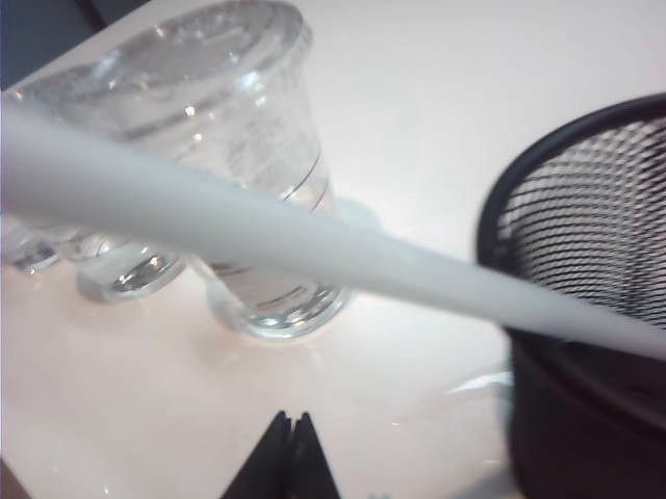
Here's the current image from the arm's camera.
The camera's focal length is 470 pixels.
**Question:** Please report the distance between the lens and pixel x=445, y=19.
**Answer:** 428 millimetres.

**Question:** Tell me: pixel x=506, y=254 or pixel x=190, y=153, which is nearer the camera?
**Answer:** Pixel x=506, y=254.

**Question:** 500 millimetres: is pixel x=383, y=104 farther than that from the camera? Answer yes or no.
**Answer:** No.

**Question:** Check whether the distance from the camera to pixel x=647, y=282 is below 62 millimetres. Answer yes or no.
**Answer:** No.

**Question:** Does pixel x=244, y=382 lie farther from the camera than pixel x=339, y=78? Answer yes or no.
**Answer:** No.

